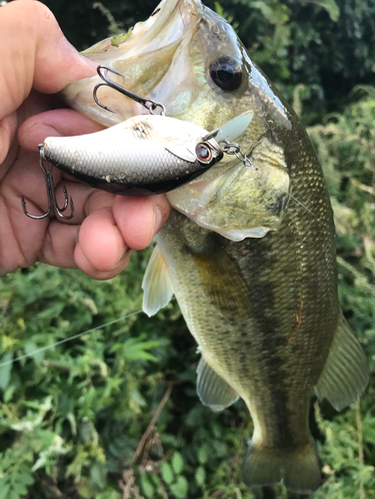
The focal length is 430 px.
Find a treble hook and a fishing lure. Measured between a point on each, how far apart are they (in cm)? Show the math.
Treble hook: at (50, 195), depth ≈ 14.7 cm
Fishing lure: at (134, 152), depth ≈ 13.2 cm
Difference across the image ≈ 3.2 cm
Depth difference = 14.7 - 13.2 = 1.5 cm
Distance = sqrt(difference across the image^2 + depth difference^2) = sqrt(3.2^2 + 1.5^2) = 3.5 cm
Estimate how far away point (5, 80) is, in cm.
14.8
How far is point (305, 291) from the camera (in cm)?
19.7
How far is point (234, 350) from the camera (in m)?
0.22
